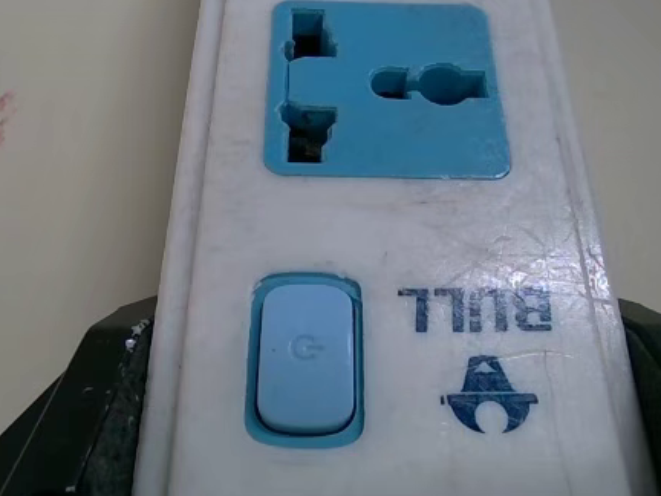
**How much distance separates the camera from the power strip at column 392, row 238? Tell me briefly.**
About 78 mm.

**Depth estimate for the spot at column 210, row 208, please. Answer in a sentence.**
It's about 80 mm away.

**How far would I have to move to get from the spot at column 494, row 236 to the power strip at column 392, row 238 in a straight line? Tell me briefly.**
Just about 13 mm.

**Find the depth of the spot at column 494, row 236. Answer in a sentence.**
It's roughly 79 mm from the lens.

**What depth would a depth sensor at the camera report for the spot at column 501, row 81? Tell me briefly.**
Approximately 91 mm.

